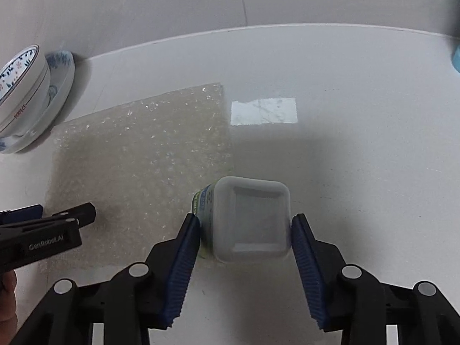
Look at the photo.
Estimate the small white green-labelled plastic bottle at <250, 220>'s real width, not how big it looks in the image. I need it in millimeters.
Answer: 39mm
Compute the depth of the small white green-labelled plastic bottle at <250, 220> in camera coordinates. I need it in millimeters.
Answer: 104mm
